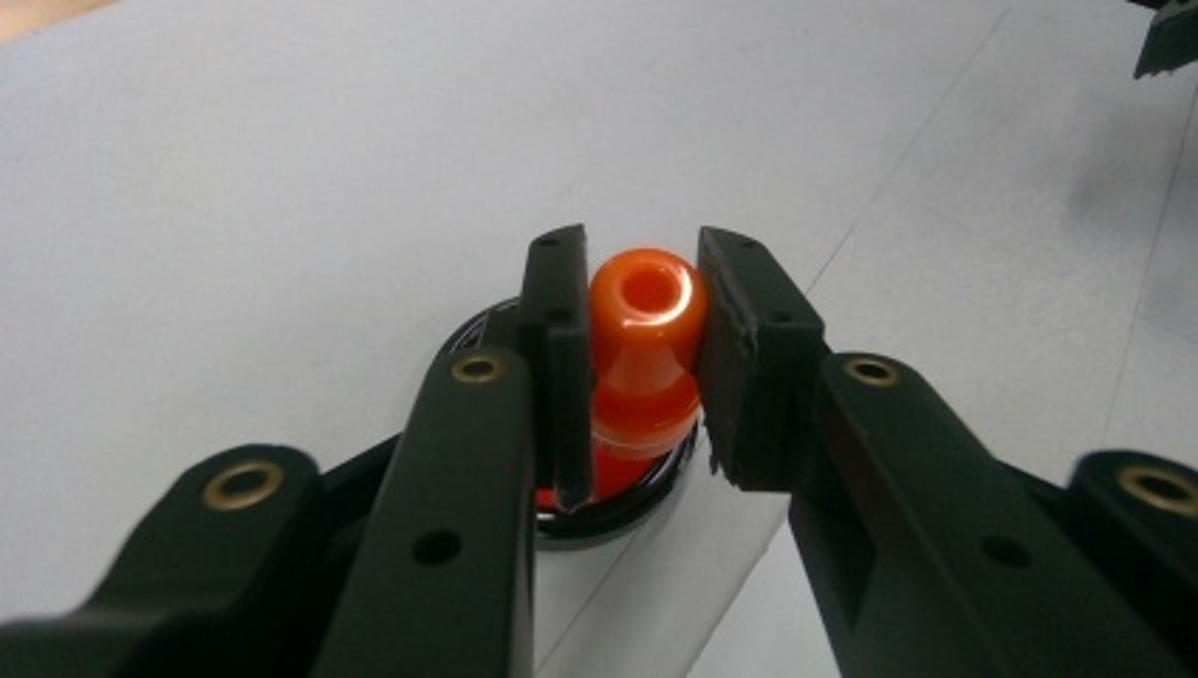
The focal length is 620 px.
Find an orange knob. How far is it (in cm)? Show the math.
Position in the image: (645, 286)
Edge pixels: (648, 250), (648, 456)
Apparent size = 456 - 250 = 206 px
True size ≈ 3.7 cm
Distance from the camera = focal length × true size / apparent size = 620 × 3.7 / 206 = 11.1 cm
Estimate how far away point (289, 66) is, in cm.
24.0
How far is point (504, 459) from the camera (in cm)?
6.2
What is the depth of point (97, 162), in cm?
20.2
